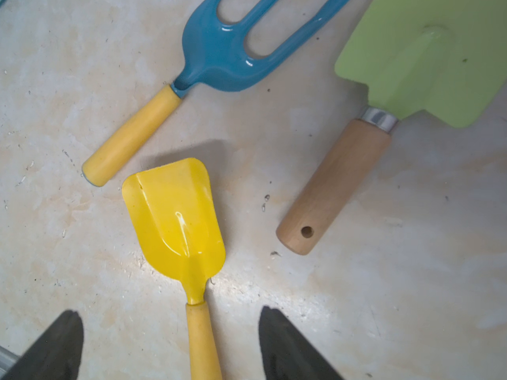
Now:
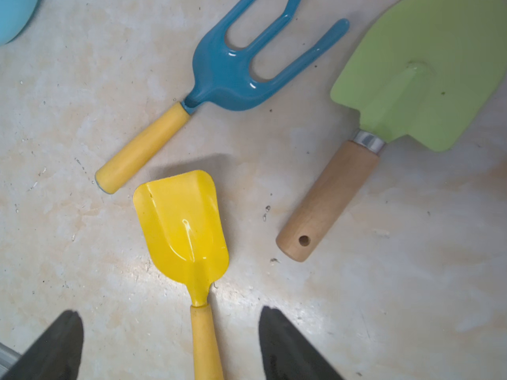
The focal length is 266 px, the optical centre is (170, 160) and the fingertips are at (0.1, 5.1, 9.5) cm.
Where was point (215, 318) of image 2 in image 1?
[212, 316]
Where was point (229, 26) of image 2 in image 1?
out of view
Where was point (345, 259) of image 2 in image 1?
[353, 251]
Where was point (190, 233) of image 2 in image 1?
[184, 226]
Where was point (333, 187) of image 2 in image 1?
[339, 172]
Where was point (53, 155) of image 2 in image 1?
[40, 148]
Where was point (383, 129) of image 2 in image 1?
[395, 104]
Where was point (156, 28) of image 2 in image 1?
[143, 6]
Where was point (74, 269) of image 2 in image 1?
[66, 267]
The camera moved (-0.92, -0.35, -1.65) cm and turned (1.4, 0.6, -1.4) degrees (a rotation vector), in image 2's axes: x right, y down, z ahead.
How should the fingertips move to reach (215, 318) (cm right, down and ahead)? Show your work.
In image 1: (212, 316)
Lens distortion: small
Corrected for the turn = (212, 316) rotated by (-1.4, -0.6, 1.4) degrees = (206, 326)
Parallax in x = 206 − 215 = -9 px, too small to triangulate
Estimated depth ≈ 21.9 cm
Right of the camera ≈ 3.7 cm
Down from the camera ≈ 12.1 cm
Offset = (right, down, depth) − fingertips = (3.7, 12.1, 21.9) − (0.1, 5.1, 9.5) = (3.6, 7.0, 12.4) cm
Between the fingers? no
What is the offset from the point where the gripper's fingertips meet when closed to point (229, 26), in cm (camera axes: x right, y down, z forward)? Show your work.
In image 1: out of view, so can't triangulate
Estimated depth ≈ 21.2 cm
Right of the camera ≈ 4.7 cm
Down from the camera ≈ -10.0 cm
Offset = (right, down, depth) − fingertips = (4.7, -10.0, 21.2) − (0.1, 5.1, 9.5) = (4.6, -15.1, 11.7) cm
Between the fingers? no
